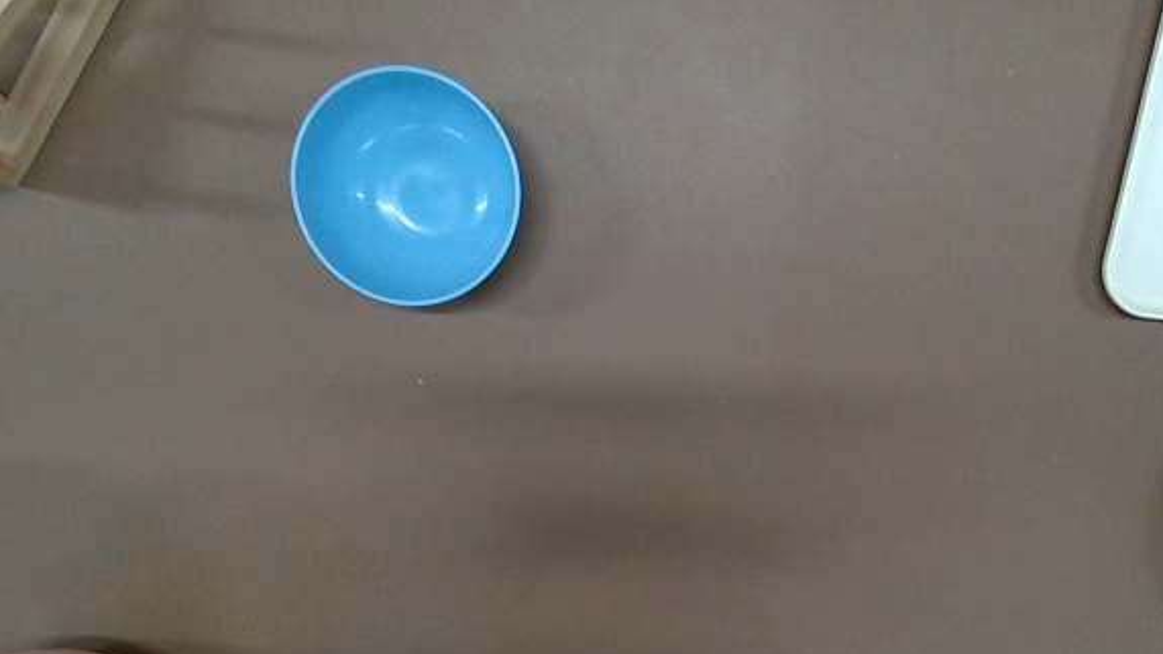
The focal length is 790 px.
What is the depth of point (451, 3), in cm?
47.6
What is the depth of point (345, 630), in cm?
58.0
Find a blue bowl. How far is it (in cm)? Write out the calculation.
Pixel: (408, 194)
Edge pixels: (406, 66), (406, 304)
Size in the image = 304 - 66 = 238 px
True size ≈ 13.5 cm
Distance from the camera = focal length · true size / size in the image = 790 · 13.5 / 238 = 44.8 cm
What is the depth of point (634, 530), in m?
0.557
